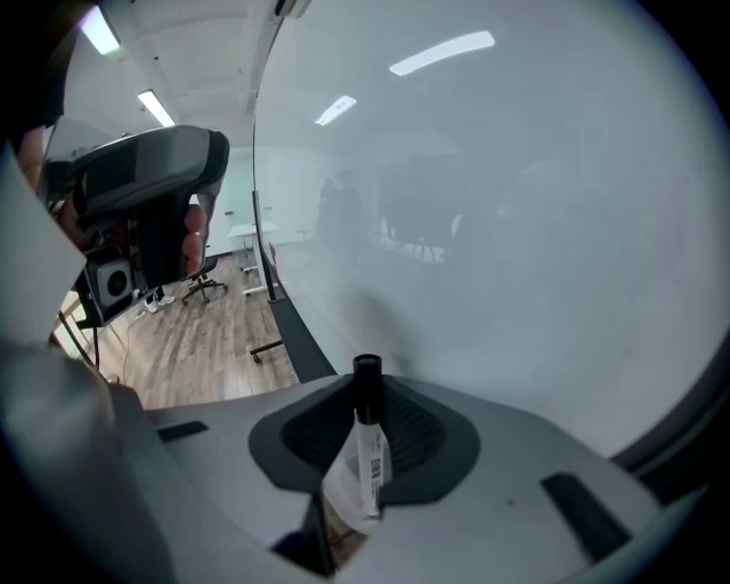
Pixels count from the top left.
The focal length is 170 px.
Input: Compute the depth of the spot at pixel 292,346 in camera coordinates.
Output: Approximately 29 centimetres.
Input: Need the farther of the spot at pixel 497,155 and the spot at pixel 411,194 from the camera.
Output: The spot at pixel 411,194.
Input: For this image, is the camera closer to the spot at pixel 237,363 or not, when compared with the spot at pixel 390,181?
Output: No.
